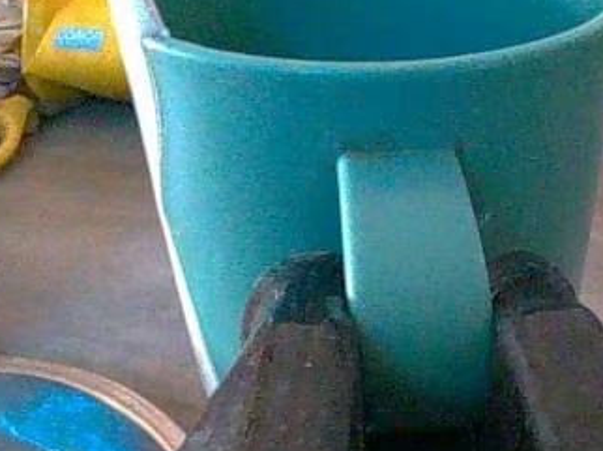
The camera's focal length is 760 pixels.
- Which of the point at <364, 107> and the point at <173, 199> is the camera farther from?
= point at <173, 199>
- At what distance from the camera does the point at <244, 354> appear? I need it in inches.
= 3.0
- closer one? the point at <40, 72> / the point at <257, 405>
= point at <257, 405>
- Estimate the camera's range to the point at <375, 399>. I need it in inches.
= 3.0
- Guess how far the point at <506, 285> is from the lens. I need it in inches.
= 3.2
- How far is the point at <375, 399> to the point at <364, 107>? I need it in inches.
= 1.3
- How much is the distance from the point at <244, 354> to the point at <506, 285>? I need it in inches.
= 1.2
